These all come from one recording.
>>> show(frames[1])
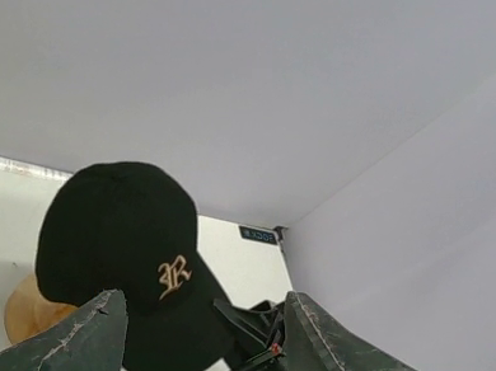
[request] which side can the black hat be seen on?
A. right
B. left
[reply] B. left
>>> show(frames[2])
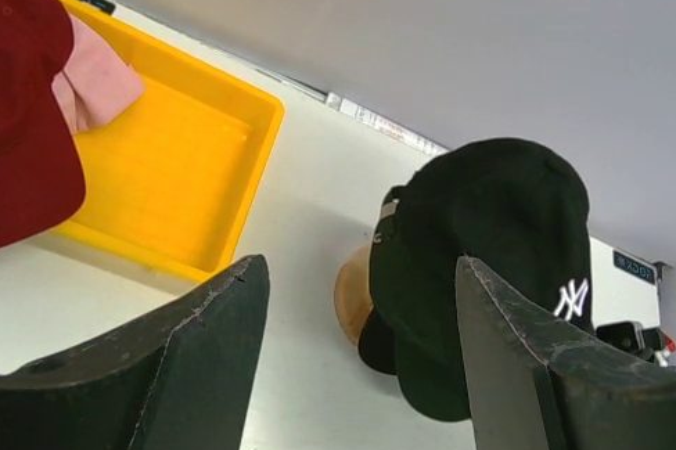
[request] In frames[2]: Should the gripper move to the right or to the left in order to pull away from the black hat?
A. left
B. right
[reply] A. left
